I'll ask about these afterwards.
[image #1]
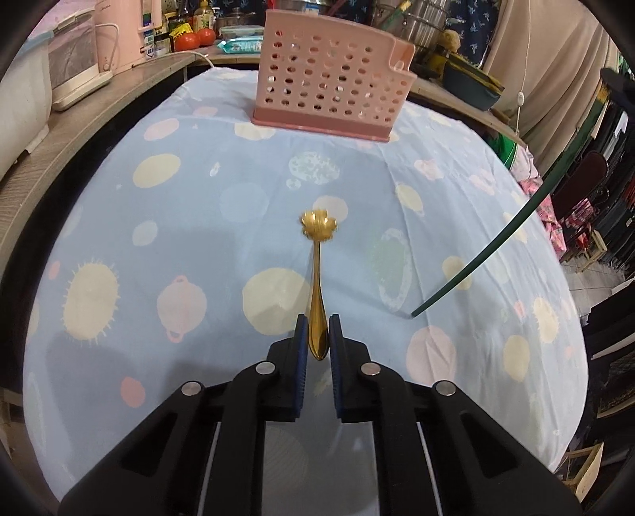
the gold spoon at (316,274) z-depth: 7 inches
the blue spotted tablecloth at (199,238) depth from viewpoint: 6 inches
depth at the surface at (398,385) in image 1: 3 inches
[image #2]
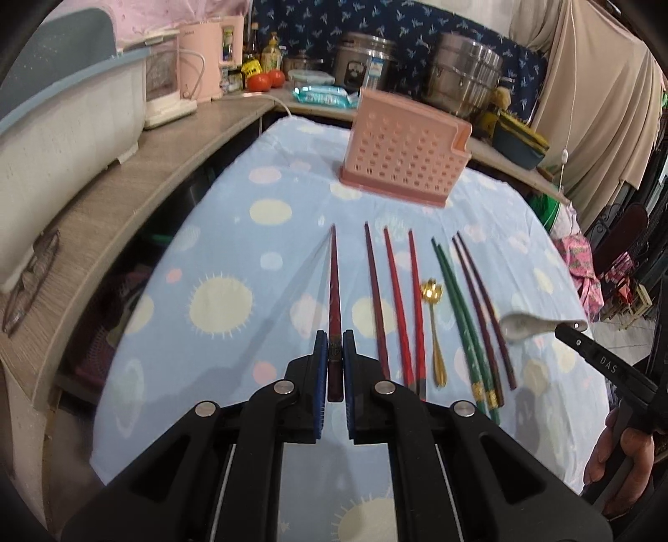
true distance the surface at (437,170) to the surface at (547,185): 31 inches
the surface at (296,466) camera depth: 6 inches
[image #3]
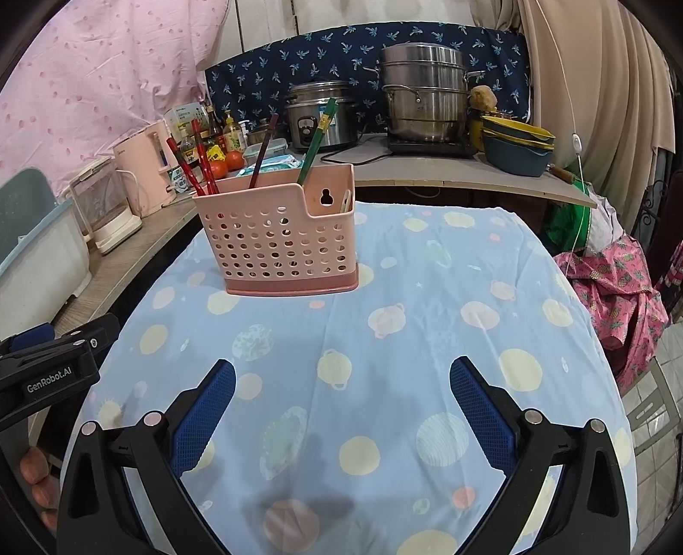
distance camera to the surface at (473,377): 3 inches
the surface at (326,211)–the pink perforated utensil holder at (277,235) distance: 3 inches
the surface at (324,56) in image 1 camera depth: 8 inches
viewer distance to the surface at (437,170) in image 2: 14 inches
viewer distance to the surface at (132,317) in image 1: 5 inches
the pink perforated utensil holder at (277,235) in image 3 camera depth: 11 inches
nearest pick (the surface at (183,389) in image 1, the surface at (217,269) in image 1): the surface at (183,389) in image 1
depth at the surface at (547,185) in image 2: 28 inches
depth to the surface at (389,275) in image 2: 11 inches
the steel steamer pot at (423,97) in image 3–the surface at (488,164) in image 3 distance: 11 inches
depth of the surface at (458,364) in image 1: 6 inches
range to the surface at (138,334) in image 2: 7 inches
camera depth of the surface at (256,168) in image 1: 8 inches
